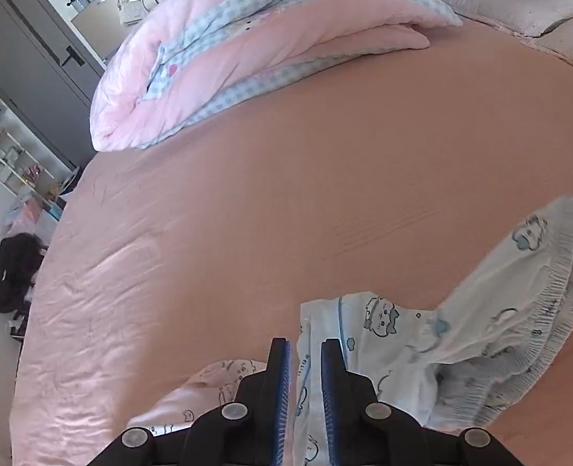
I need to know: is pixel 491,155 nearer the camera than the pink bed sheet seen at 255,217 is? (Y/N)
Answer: Y
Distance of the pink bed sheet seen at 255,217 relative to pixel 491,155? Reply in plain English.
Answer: ~346 mm
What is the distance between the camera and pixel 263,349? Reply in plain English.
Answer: 343 mm or so.
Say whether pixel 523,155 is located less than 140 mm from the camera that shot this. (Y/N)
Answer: N
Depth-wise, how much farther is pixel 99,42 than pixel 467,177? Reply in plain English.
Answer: About 1240 mm.
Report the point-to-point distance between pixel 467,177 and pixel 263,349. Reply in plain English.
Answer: It's about 323 mm.
